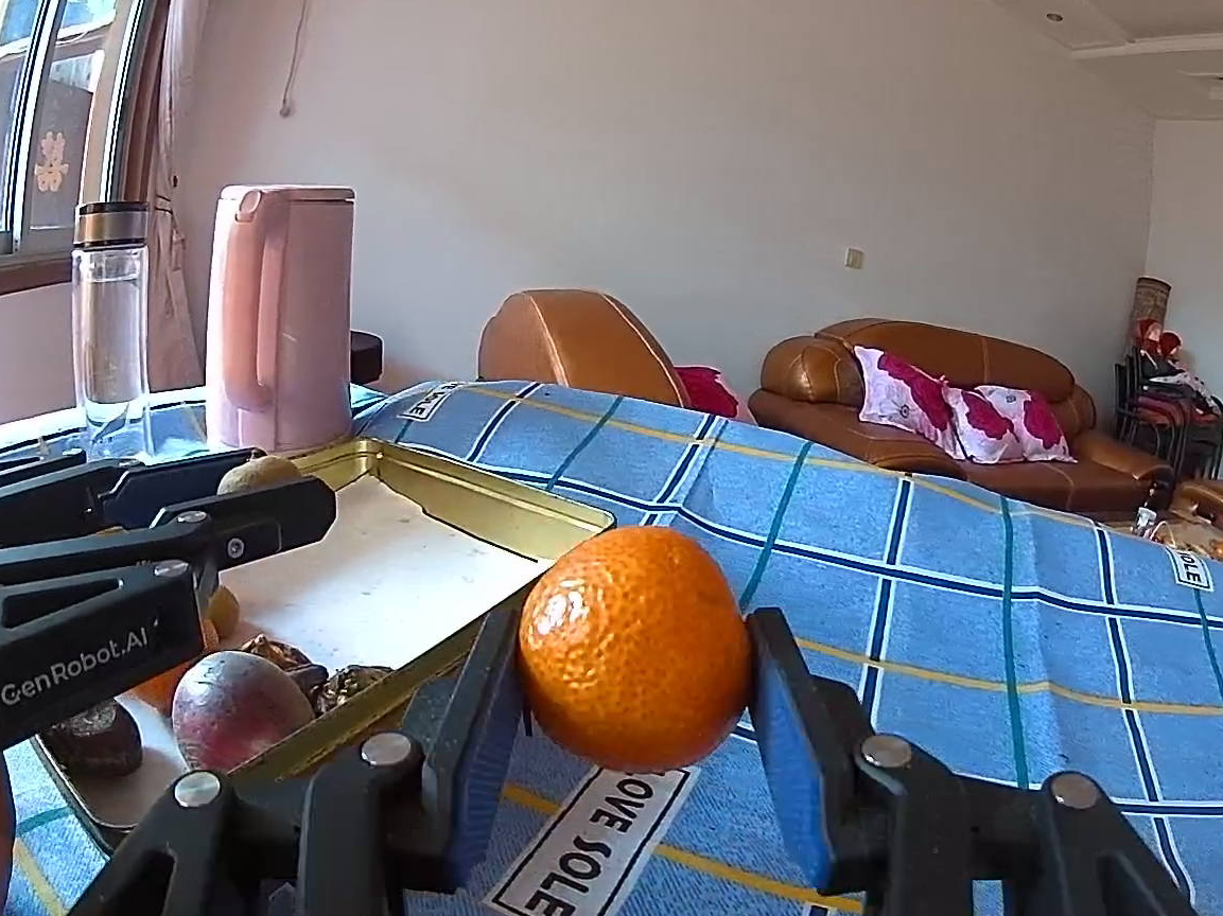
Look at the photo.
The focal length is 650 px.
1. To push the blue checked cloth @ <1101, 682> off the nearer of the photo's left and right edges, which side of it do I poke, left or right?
left
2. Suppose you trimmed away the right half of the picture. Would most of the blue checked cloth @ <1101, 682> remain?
no
